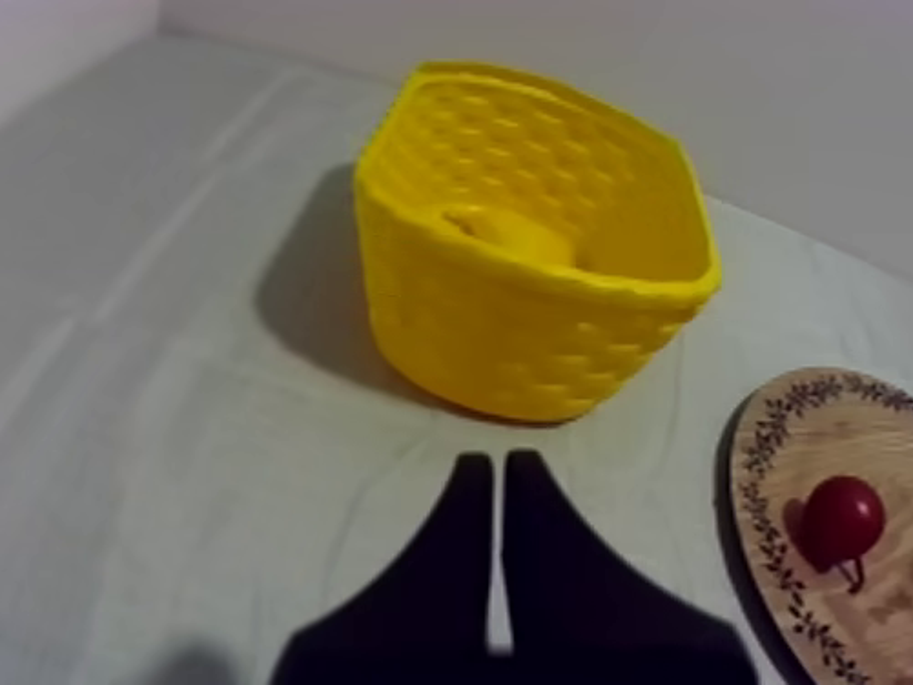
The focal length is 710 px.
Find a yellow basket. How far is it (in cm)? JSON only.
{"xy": [520, 334], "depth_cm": 34.3}
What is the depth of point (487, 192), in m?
0.532
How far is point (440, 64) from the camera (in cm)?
45.0
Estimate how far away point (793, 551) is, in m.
0.369
